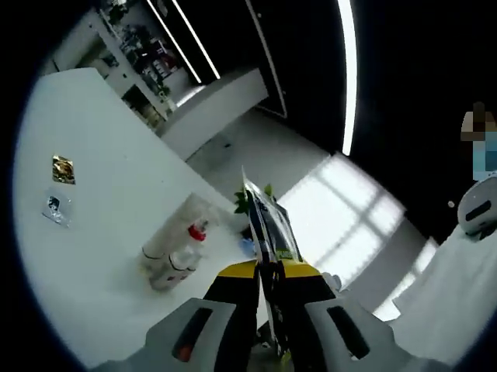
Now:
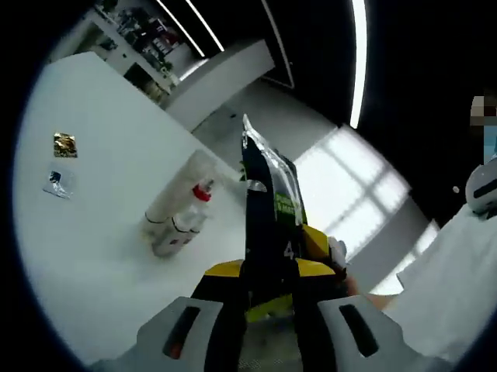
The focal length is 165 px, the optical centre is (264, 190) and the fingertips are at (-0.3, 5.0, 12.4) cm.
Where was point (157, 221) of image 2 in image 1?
[154, 256]
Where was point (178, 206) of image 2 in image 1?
[174, 245]
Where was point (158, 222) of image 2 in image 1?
[155, 257]
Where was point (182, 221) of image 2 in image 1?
[179, 260]
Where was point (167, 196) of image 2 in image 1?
[164, 234]
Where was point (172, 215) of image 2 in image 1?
[168, 253]
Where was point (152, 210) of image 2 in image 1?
[149, 246]
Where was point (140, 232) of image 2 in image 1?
[137, 266]
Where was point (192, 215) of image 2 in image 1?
[188, 255]
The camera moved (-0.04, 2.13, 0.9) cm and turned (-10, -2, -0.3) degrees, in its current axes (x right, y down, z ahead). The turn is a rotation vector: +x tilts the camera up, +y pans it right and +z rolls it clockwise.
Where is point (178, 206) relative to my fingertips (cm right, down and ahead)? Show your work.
In image 1: (174, 245)
Lens distortion: too large to triangulate
Depth ~ 25.2 cm
Right of the camera ~ -14.7 cm
Down from the camera ~ 2.7 cm
Offset = (right, down, depth) - fingertips = (-14.7, 2.7, 25.2) - (-0.3, 5.0, 12.4) = (-14.4, -2.3, 12.8) cm
Would the fingertips close on that exact spot? no
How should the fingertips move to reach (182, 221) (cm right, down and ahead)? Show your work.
In image 1: (179, 260)
Lens distortion: too large to triangulate
Depth ~ 21.7 cm
Right of the camera ~ -12.0 cm
Down from the camera ~ 4.5 cm
Offset = (right, down, depth) - fingertips = (-12.0, 4.5, 21.7) - (-0.3, 5.0, 12.4) = (-11.7, -0.5, 9.3) cm
Would the fingertips close on that exact spot? no
